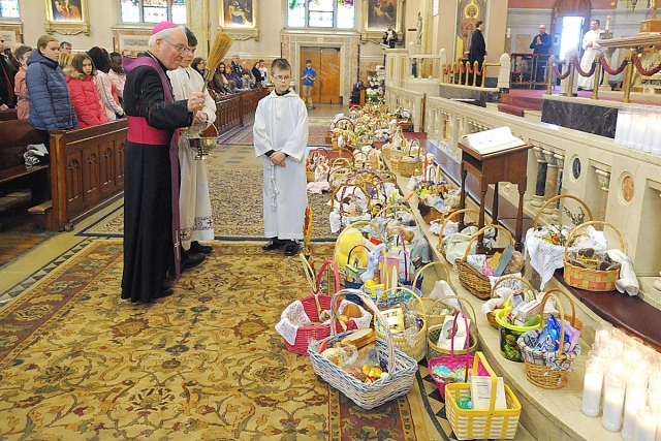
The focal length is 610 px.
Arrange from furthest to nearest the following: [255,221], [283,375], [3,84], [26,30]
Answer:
[26,30] → [3,84] → [255,221] → [283,375]

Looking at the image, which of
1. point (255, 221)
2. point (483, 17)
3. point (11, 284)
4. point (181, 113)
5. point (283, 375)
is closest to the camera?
point (283, 375)

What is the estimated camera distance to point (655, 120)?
3348 mm

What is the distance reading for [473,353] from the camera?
11.0ft

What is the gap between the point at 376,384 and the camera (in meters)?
2.92

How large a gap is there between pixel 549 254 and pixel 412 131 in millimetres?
8925

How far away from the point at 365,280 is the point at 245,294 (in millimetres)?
1039

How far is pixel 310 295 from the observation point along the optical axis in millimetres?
4109

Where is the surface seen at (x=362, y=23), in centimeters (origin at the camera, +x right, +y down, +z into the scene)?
(135, -846, 2597)

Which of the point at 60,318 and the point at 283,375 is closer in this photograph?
the point at 283,375

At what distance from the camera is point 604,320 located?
10.1 feet

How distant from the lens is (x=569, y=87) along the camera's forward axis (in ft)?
20.6

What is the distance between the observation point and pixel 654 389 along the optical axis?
7.85 ft

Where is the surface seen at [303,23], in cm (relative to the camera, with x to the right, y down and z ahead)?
(-117, -845, 2594)

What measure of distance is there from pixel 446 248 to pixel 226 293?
1.68m

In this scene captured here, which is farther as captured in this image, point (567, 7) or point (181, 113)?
point (567, 7)

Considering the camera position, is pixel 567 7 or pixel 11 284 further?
pixel 567 7

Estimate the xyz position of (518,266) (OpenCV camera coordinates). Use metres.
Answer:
(1.18, 0.29, 3.80)

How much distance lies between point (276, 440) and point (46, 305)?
7.81ft

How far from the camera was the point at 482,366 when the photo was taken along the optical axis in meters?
2.98

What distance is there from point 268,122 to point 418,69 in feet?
39.7

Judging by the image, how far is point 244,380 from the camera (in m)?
3.33

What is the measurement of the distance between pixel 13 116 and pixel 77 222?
106 inches
